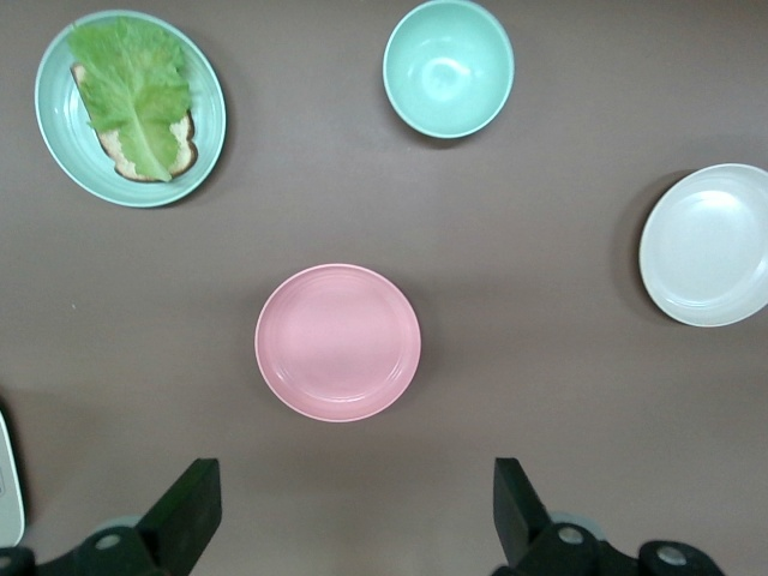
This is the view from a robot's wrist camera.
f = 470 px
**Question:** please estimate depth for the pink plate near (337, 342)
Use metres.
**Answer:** 0.58 metres

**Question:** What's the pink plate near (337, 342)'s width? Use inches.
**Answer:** 8 inches

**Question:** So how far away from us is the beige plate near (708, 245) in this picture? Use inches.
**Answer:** 22 inches

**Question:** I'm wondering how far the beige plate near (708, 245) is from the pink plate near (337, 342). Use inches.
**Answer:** 18 inches

